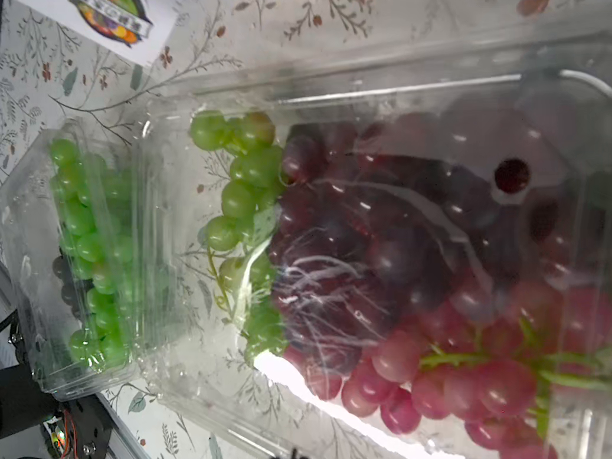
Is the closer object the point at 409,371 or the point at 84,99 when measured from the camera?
the point at 409,371

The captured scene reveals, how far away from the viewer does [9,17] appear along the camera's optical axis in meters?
0.45

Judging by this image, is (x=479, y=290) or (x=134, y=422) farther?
(x=134, y=422)

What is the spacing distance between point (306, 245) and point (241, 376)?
144mm

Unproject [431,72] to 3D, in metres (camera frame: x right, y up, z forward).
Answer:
(0.057, 0.067, 0.189)

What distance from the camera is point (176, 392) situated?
1.014 feet

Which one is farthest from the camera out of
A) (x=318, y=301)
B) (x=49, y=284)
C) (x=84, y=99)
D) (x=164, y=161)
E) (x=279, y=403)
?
(x=84, y=99)

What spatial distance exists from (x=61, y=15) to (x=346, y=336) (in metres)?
0.14

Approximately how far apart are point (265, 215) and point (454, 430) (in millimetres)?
132

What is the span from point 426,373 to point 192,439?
236mm

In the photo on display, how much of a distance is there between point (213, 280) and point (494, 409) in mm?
198

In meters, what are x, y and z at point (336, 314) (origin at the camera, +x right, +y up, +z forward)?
(0.011, -0.031, 0.151)

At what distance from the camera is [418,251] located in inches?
5.24

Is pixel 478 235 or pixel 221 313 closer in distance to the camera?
pixel 478 235

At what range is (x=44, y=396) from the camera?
0.39 m

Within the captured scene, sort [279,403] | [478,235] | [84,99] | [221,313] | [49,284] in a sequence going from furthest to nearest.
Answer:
1. [84,99]
2. [49,284]
3. [221,313]
4. [279,403]
5. [478,235]

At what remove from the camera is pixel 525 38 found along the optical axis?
0.17m

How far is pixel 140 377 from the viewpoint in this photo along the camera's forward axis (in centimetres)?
33.3

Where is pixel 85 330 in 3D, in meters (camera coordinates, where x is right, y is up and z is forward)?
(-0.170, -0.073, 0.296)

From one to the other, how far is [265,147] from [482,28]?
0.11 m

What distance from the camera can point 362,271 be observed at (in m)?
0.14

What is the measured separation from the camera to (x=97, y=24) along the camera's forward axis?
0.405 feet

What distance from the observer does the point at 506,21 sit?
172 millimetres
